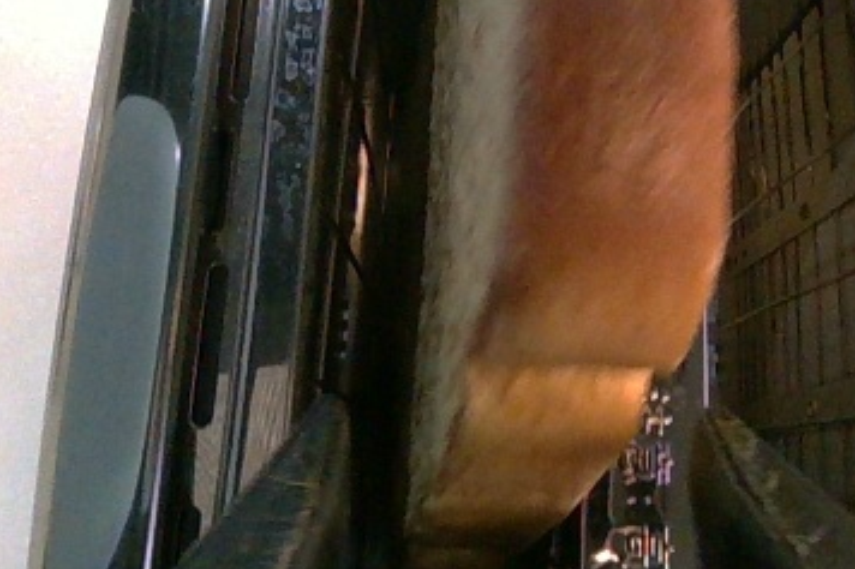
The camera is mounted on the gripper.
gripper approach distance the toaster at (154, 258) (cm)	2.9
end effector line-up move for the toaster at (154, 258) (cm; use signs: + is right and down)	-4.5, -0.4
the bread at (572, 92) depth value (cm)	6.6
up/down move to align with the bread at (572, 92) (tool frame) (cm; use signs: + is down)	-4.4
